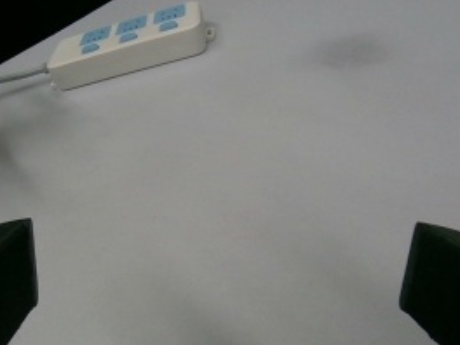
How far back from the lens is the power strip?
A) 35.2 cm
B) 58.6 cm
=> A)
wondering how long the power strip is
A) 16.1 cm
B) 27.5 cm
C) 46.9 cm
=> A)
